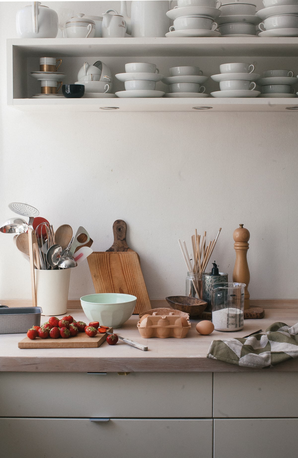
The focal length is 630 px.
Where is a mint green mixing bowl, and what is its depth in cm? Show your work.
Location: (108, 307)
Opposite edges: (82, 307), (134, 308)
Apparent size = √((134 − 82)² + (308 − 307)²) = 52 px
True size ≈ 14.8 cm
Distance = focal length × true size ÷ apparent size = 630 × 14.8 ÷ 52 = 179.3 cm
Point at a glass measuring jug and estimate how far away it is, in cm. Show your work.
Location: (228, 306)
Opposite edges: (227, 331), (229, 282)
Apparent size = √((229 − 227)² + (331 − 282)²) = 49 px
True size ≈ 14.2 cm
Distance = focal length × true size ÷ apparent size = 630 × 14.2 ÷ 49 = 182.6 cm
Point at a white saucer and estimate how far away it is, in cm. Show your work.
Location: (193, 11)
Opposite edges: (165, 13), (221, 11)
Apparent size = √((221 − 165)² + (13 − 11)²) = 56 px
True size ≈ 15.9 cm
Distance = focal length × true size ÷ apparent size = 630 × 15.9 ÷ 56 = 178.9 cm
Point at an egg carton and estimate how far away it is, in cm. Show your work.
Location: (163, 326)
Opposite edges: (136, 325), (190, 326)
Apparent size = √((190 − 136)² + (326 − 325)²) = 54 px
True size ≈ 14.9 cm
Distance = focal length × true size ÷ apparent size = 630 × 14.9 ÷ 54 = 173.8 cm
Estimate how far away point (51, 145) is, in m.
2.055
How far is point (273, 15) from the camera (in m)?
1.817
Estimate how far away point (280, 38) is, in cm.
180.7
